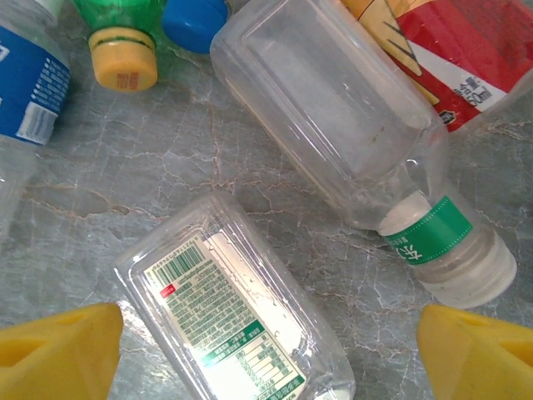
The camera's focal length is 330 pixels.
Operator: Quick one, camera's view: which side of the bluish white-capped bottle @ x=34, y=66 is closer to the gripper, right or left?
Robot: Right
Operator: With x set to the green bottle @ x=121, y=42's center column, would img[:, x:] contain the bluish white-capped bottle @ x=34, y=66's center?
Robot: No
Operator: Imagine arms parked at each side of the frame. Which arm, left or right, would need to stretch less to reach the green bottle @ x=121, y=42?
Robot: Left
